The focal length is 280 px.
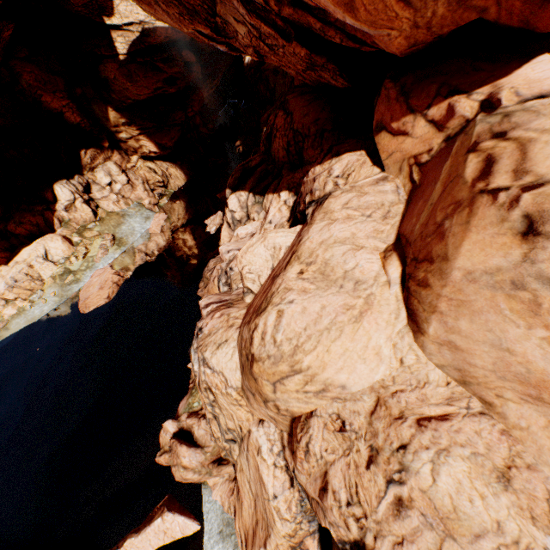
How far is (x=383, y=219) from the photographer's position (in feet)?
24.5

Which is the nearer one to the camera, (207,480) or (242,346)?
(242,346)

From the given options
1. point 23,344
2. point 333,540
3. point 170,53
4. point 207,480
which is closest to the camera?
point 333,540

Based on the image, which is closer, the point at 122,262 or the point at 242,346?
the point at 242,346

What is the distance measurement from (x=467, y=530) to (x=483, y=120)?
7.27 meters

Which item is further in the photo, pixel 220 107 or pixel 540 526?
pixel 220 107

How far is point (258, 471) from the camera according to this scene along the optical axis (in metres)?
7.87

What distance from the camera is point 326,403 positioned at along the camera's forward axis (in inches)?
233

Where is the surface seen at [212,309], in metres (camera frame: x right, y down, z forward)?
(-2.44, 1.36, 10.78)

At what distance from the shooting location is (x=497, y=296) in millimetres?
4461

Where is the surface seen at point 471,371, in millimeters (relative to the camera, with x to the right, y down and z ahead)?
(3587, 1766, 5023)

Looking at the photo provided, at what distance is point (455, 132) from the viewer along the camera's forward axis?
6570mm

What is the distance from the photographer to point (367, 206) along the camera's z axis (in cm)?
780

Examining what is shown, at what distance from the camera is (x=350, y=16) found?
607 centimetres

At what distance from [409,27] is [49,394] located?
25.1 metres

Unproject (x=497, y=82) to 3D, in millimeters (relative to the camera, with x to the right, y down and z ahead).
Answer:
(5137, -4442, 6359)

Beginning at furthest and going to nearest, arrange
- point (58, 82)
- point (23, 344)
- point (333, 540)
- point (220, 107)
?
point (220, 107) → point (58, 82) → point (23, 344) → point (333, 540)

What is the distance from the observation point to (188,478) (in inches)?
460

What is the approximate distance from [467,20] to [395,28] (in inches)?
65.7

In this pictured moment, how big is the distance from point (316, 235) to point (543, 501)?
6.40 meters

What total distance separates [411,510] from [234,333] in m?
5.93

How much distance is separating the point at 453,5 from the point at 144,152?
111ft

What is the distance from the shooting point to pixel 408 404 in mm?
5125
